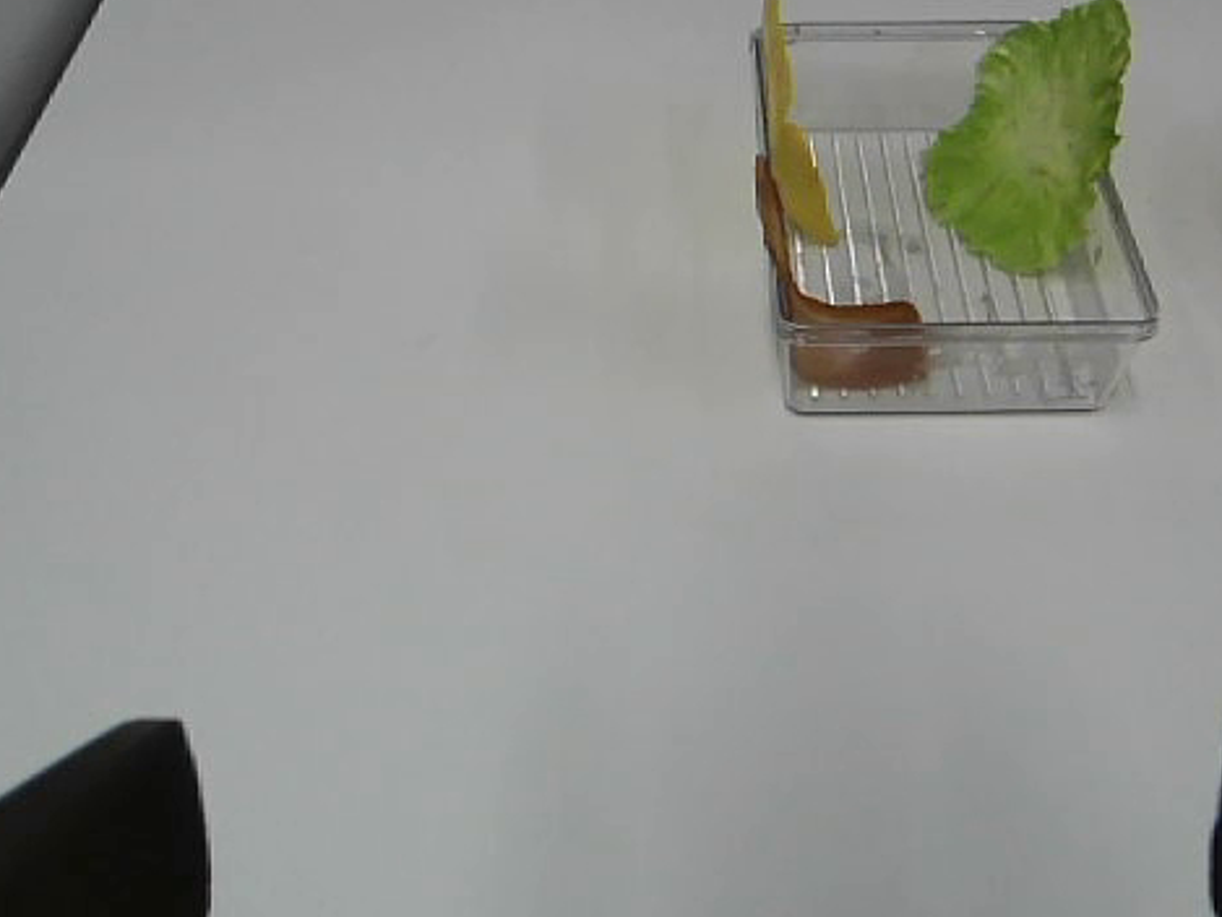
What's the distance from my viewpoint to the lettuce (inches)? Round it.

20 inches.

Along whichever side is longest, how long is the lettuce (inches)? Round it.

4 inches.

